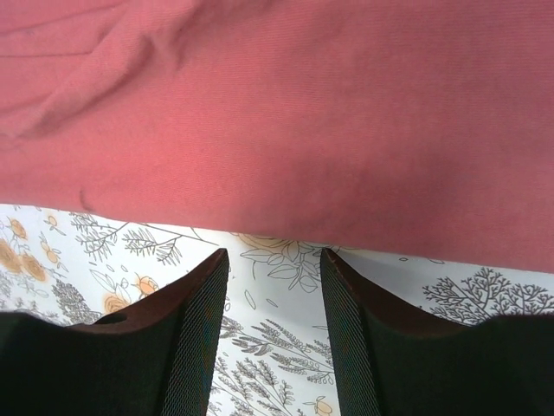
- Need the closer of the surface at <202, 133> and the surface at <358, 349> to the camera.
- The surface at <358, 349>.
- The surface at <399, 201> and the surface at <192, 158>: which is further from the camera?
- The surface at <192, 158>.
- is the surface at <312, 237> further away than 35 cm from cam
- Nope.
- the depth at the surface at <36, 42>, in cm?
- 16.5 cm.
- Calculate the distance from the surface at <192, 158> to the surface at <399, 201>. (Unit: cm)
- 9.1 cm.
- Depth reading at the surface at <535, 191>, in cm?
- 9.9 cm.
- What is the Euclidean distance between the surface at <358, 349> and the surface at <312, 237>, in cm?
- 6.6 cm.
